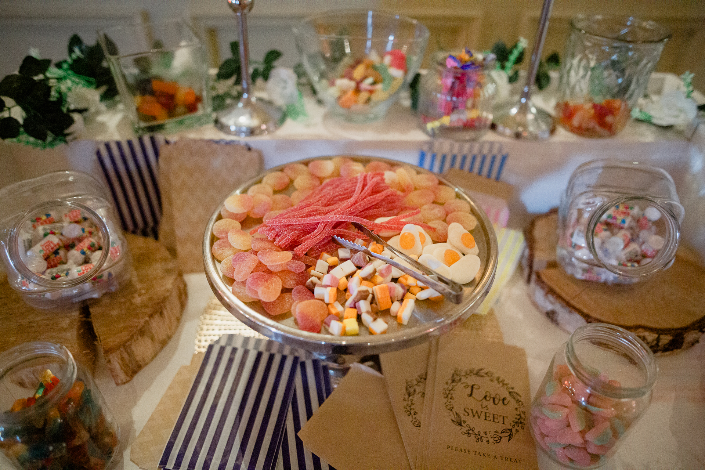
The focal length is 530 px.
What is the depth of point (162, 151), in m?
0.738
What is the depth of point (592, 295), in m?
0.640
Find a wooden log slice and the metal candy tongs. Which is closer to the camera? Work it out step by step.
Wooden log slice: at (140, 310), depth ≈ 60.7 cm
Metal candy tongs: at (424, 278), depth ≈ 47.8 cm
Compare the depths: 47.8 < 60.7
Answer: metal candy tongs
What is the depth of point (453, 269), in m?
0.506
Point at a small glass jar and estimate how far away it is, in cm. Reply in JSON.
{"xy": [618, 222], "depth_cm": 64.1}
